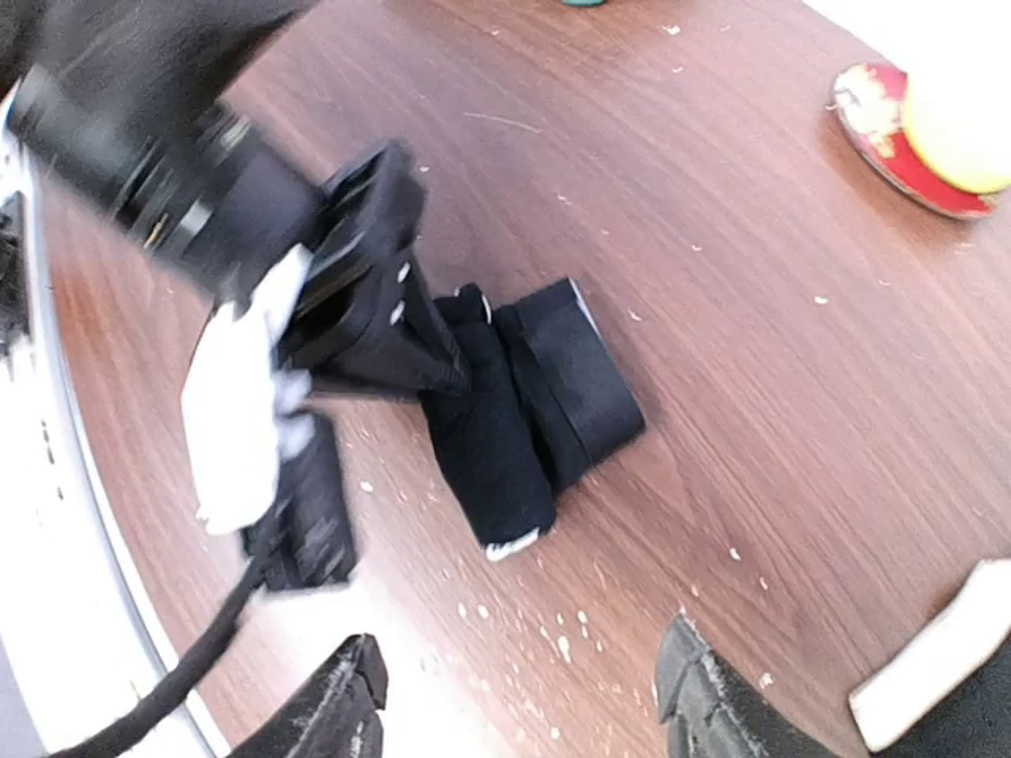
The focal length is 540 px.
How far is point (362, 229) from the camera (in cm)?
14.5
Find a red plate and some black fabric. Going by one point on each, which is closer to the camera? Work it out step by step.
Red plate: at (869, 90), depth ≈ 31.5 cm
Black fabric: at (482, 442), depth ≈ 22.6 cm
Compare the depths: 22.6 < 31.5
Closer to the camera: black fabric
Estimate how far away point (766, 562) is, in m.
0.228
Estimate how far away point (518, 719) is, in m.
0.213
